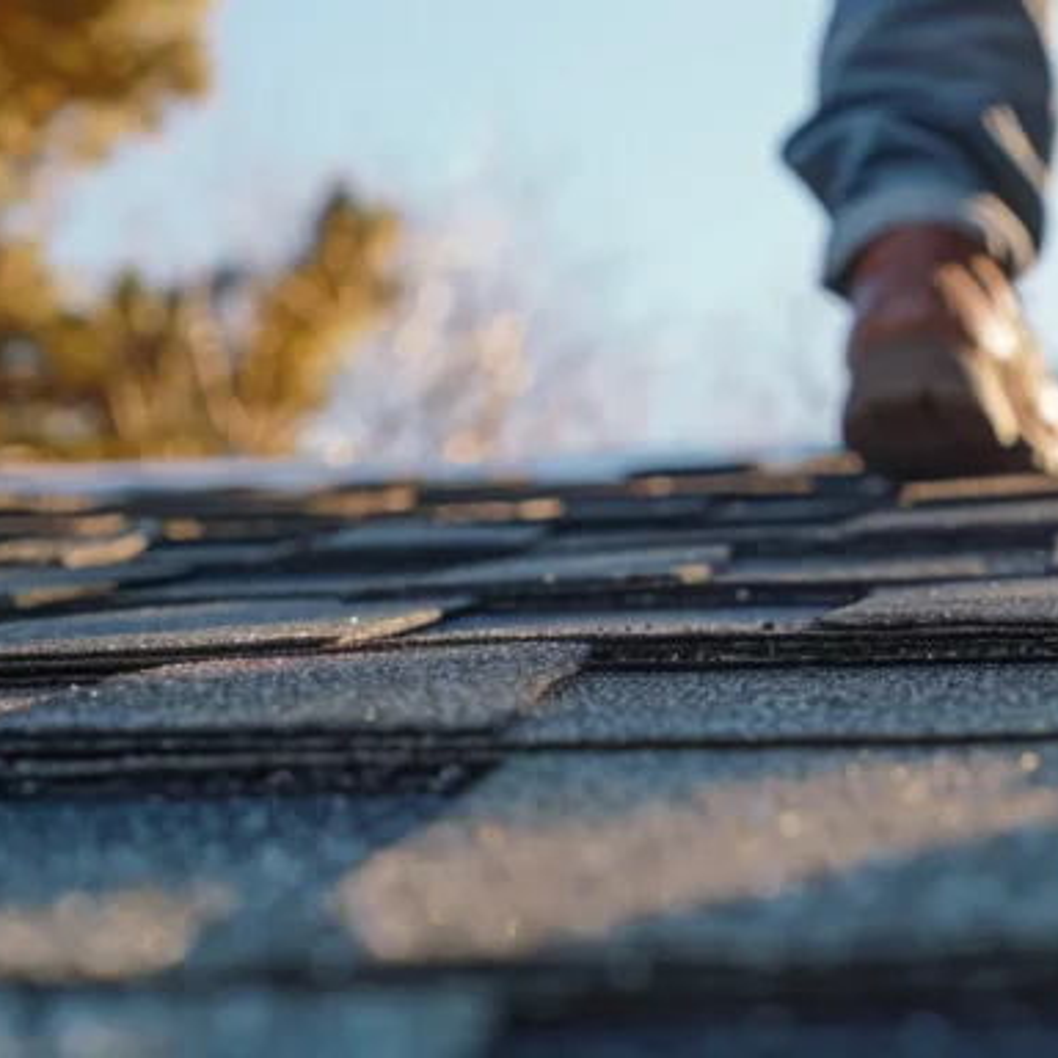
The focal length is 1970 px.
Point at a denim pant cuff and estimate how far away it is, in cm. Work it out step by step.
Location: (924, 210)
Edges: (830, 227), (1023, 221)
Apparent size = √((1023 − 830)² + (227 − 221)²) = 193 px
Physical size ≈ 14.2 cm
Distance = focal length × physical size ÷ apparent size = 1970 × 14.2 ÷ 193 = 144.9 cm
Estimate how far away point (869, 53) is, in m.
1.566
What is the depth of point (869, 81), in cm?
155.2
